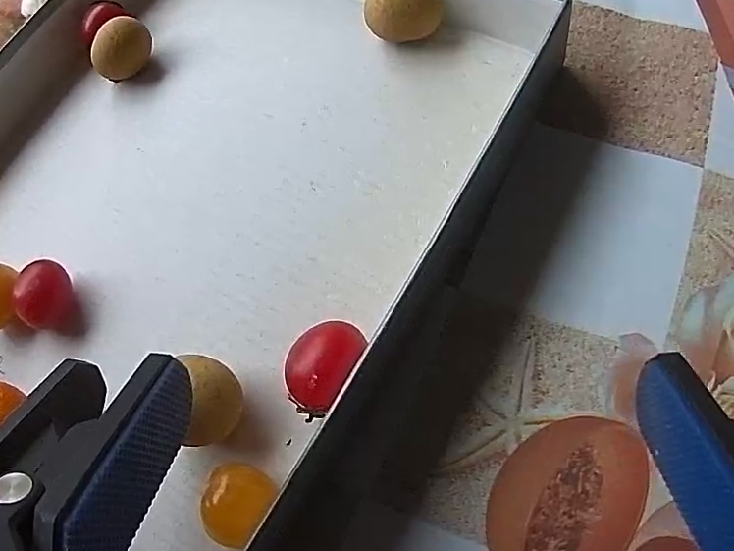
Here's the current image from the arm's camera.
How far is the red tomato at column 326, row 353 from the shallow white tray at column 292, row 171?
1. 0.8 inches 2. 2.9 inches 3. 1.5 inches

2

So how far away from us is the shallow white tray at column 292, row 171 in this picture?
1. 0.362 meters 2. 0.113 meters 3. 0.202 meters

3

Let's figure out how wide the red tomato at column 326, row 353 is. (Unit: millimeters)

16 millimeters

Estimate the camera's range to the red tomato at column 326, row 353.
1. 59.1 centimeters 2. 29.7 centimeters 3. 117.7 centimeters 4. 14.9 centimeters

4

